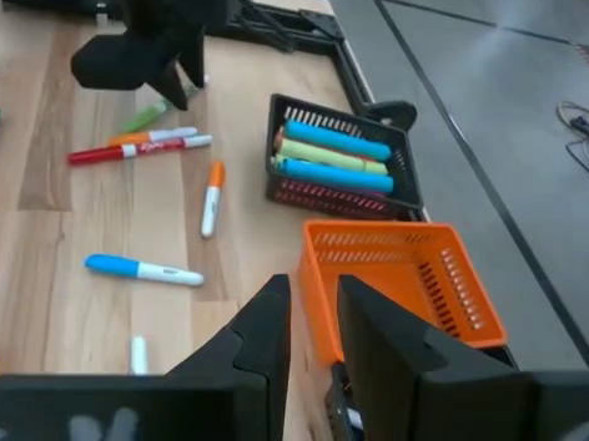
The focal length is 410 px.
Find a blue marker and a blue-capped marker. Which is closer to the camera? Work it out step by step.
Blue marker: at (302, 131), depth ~ 41.9 cm
Blue-capped marker: at (107, 264), depth ~ 30.1 cm
Comparison: 30.1 < 41.9
Closer: blue-capped marker
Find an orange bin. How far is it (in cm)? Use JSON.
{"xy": [407, 258], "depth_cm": 39.2}
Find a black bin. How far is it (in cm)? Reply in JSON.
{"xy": [296, 192], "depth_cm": 38.2}
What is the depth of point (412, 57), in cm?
256.4
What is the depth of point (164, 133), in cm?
39.5
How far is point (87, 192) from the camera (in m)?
0.345
